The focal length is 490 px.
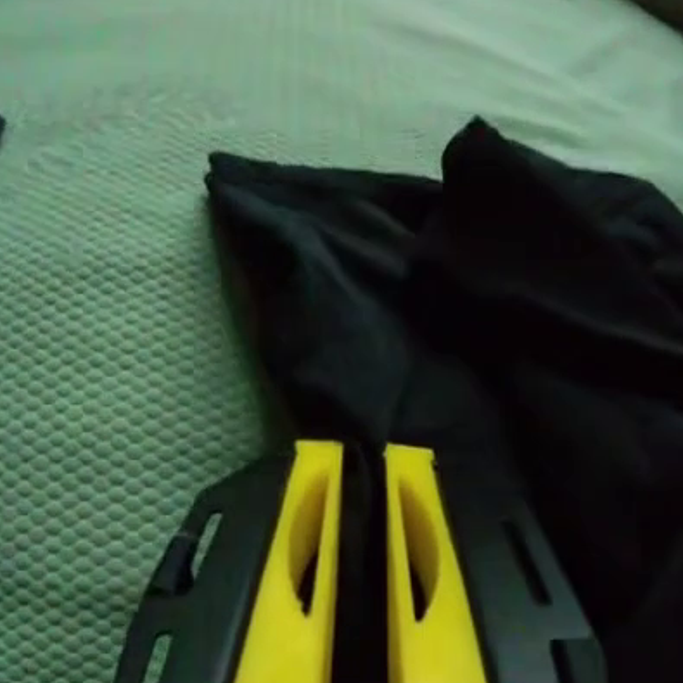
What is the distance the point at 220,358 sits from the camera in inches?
7.46

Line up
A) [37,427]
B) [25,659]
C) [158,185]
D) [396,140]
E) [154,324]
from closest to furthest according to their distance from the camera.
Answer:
[25,659] → [37,427] → [154,324] → [158,185] → [396,140]

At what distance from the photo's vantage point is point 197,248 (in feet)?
0.694

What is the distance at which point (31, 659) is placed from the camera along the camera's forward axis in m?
0.123

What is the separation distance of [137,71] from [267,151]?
11.0cm

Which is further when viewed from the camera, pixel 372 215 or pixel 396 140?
pixel 396 140

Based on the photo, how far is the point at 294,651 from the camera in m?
0.065

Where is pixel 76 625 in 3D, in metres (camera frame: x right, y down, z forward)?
(-0.094, 0.091, 0.133)

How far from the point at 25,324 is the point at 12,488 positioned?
66mm

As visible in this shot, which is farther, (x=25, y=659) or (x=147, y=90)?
(x=147, y=90)

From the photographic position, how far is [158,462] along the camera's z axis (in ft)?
0.541

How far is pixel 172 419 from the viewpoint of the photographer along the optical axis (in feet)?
0.569

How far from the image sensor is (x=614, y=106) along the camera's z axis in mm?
434

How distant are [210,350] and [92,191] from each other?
10.4cm

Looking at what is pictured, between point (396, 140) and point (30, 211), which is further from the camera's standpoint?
point (396, 140)

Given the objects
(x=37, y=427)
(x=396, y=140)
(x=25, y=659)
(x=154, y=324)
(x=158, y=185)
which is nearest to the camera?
(x=25, y=659)

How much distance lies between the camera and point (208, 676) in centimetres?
5.9

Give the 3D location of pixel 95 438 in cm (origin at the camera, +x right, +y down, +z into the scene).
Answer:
(-9.0, 3.1, 16.2)

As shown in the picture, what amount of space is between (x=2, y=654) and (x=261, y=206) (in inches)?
8.23

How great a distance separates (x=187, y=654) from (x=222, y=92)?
11.43 inches

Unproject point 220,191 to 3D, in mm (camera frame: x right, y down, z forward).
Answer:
(-55, -71, 221)

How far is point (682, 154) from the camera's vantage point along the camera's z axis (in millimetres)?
425

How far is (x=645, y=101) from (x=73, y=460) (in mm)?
648
